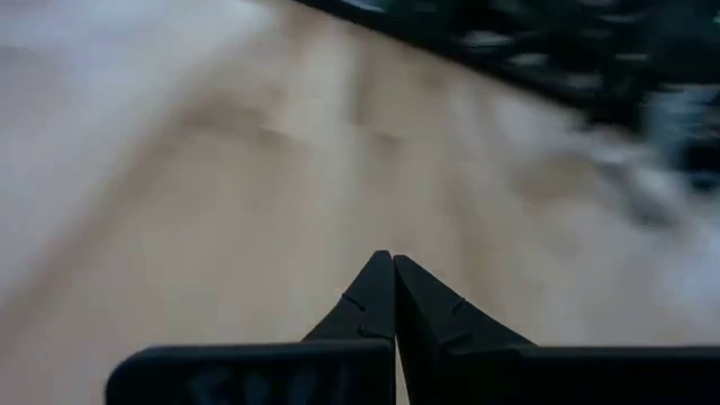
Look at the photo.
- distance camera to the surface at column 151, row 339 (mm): 110
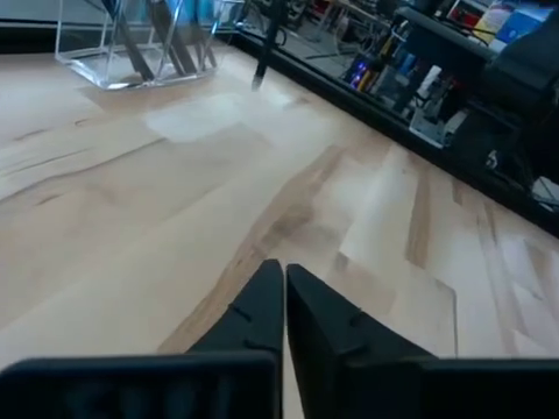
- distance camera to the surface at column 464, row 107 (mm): 514
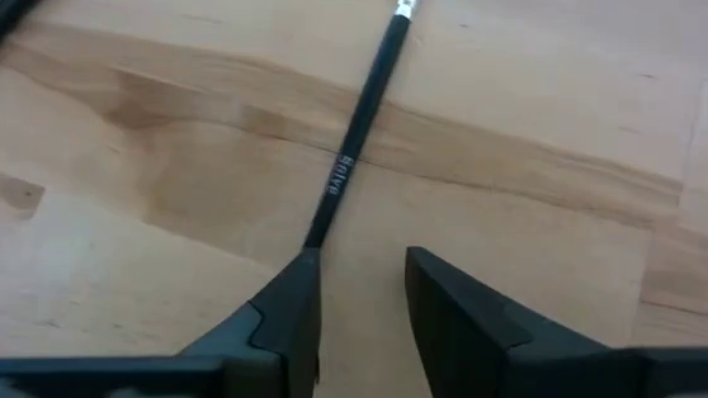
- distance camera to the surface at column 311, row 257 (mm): 97
